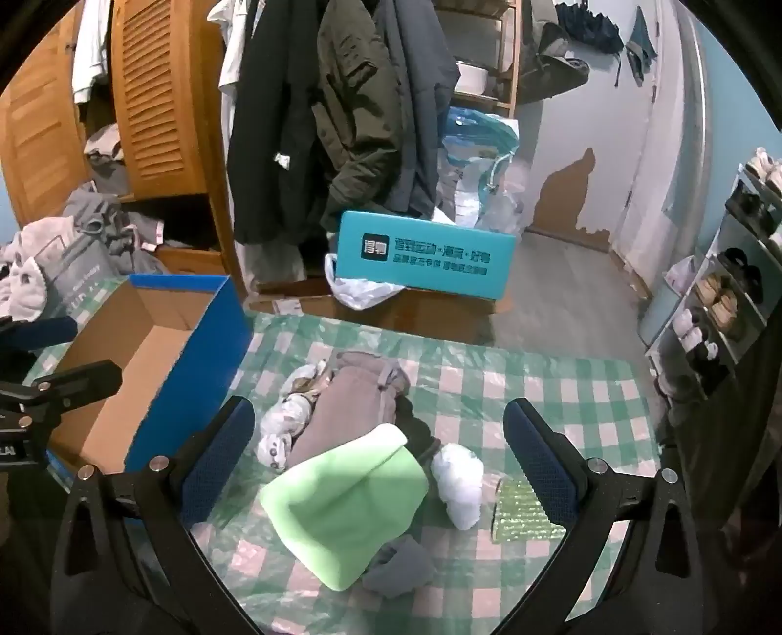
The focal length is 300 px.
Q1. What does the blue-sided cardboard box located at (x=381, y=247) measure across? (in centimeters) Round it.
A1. 13 cm

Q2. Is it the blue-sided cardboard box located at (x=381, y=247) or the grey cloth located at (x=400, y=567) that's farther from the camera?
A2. The blue-sided cardboard box

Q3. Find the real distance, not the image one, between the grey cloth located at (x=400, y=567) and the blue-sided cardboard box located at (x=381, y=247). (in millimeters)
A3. 512 mm

